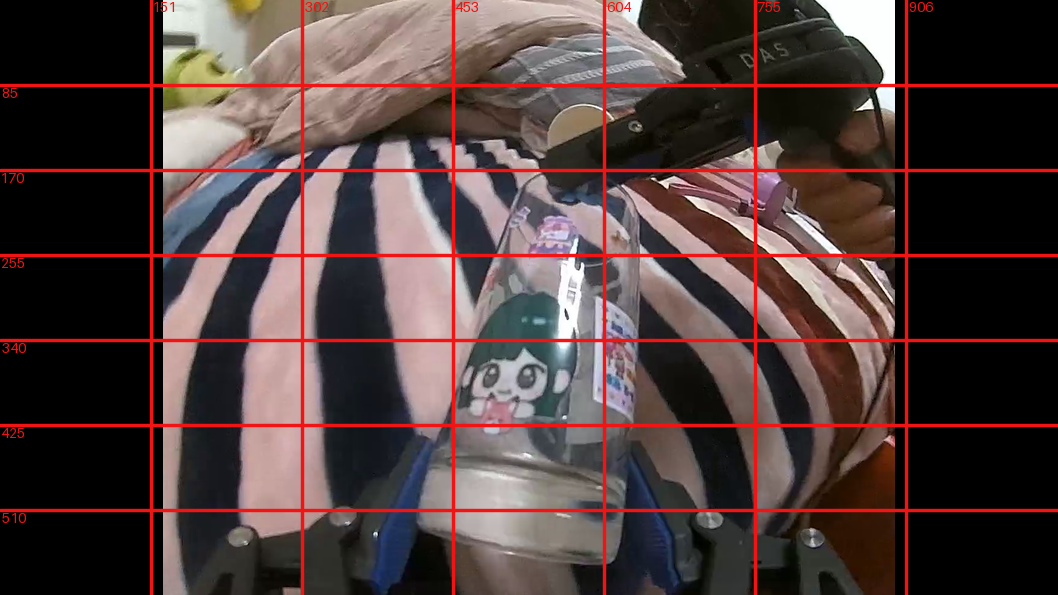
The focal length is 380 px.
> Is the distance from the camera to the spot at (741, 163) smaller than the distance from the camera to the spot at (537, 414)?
No.
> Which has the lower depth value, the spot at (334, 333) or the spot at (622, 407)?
The spot at (622, 407).
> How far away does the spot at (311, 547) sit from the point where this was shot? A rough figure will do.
5 cm.
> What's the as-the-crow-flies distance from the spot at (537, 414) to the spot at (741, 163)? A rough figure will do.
89 cm.
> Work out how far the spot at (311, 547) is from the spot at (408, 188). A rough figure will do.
29 cm.
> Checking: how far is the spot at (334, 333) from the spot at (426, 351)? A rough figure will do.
4 cm.
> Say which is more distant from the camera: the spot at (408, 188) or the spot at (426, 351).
The spot at (408, 188).
